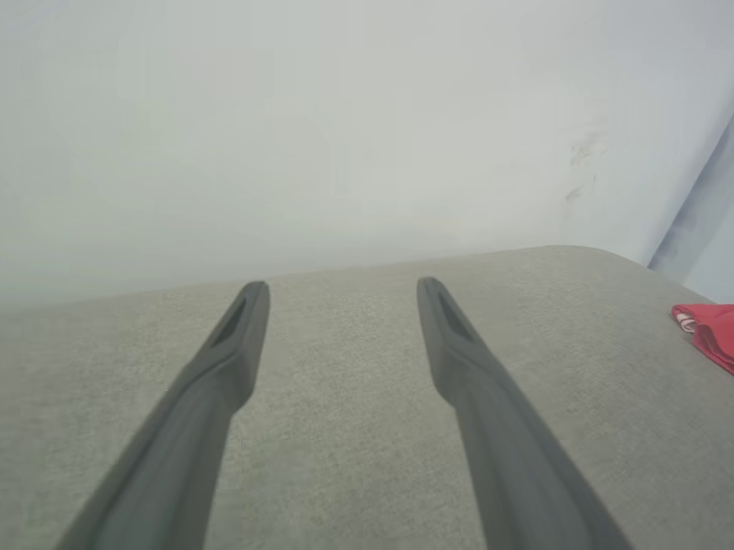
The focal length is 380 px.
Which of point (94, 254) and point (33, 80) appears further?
point (94, 254)

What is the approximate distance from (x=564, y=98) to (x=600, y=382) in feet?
1.741

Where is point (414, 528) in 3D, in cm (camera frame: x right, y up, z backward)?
(2.2, -11.9, -17.6)

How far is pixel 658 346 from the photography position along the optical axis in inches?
13.39

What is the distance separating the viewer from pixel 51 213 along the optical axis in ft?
1.259

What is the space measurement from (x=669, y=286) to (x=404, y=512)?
489mm

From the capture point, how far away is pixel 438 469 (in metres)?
0.203

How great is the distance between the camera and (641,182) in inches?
33.12

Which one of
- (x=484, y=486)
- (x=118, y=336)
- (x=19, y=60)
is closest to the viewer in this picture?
(x=484, y=486)

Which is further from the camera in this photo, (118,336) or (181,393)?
(118,336)

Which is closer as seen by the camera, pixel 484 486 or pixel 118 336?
pixel 484 486

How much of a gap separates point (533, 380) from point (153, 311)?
11.71 inches

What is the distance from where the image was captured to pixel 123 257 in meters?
0.438

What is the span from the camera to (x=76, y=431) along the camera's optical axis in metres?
0.193

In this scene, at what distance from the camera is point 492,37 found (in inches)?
19.92

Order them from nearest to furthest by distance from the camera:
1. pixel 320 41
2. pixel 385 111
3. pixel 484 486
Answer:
pixel 484 486, pixel 320 41, pixel 385 111

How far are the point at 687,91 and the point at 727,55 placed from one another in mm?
136

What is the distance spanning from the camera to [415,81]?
1.600ft

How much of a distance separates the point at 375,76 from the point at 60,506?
19.22 inches

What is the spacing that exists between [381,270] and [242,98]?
0.248 m

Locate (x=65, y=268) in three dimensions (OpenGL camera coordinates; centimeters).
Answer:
(-34.7, 0.7, -41.6)

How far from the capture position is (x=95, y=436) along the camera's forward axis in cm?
19.2

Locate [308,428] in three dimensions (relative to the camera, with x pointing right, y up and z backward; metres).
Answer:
(-0.033, -0.087, -0.214)
